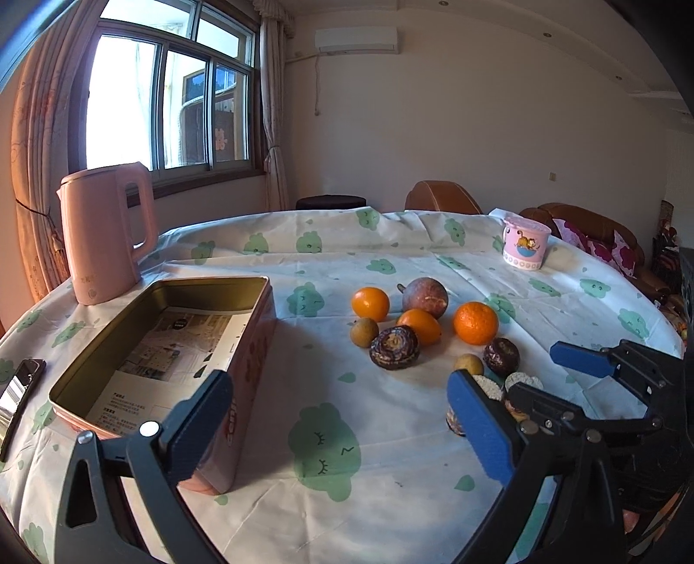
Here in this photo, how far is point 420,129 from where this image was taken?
2.04m

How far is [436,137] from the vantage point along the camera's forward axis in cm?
204.6

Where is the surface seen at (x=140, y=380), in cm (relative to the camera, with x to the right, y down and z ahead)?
(-17.6, 7.4, 17.8)

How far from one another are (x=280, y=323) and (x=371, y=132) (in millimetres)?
2476

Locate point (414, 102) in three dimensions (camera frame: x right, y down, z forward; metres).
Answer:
(0.701, -1.816, 1.918)

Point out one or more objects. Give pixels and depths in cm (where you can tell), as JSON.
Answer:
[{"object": "phone", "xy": [19, 395]}, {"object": "pink kettle", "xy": [106, 231]}, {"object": "open pink tin", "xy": [256, 347], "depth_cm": 19.7}]

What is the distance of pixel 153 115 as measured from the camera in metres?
0.92

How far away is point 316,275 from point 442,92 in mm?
2576

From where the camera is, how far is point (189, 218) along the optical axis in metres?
1.37

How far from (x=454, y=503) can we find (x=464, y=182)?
2.69m

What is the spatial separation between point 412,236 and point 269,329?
0.33 m

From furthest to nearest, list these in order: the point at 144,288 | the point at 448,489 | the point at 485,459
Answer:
the point at 144,288, the point at 448,489, the point at 485,459

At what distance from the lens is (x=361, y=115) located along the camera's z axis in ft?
6.81

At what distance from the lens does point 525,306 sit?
28.7 cm

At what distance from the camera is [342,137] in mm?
2213

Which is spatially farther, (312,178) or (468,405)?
(312,178)

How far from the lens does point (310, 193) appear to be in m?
2.52

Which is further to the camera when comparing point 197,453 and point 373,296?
point 373,296
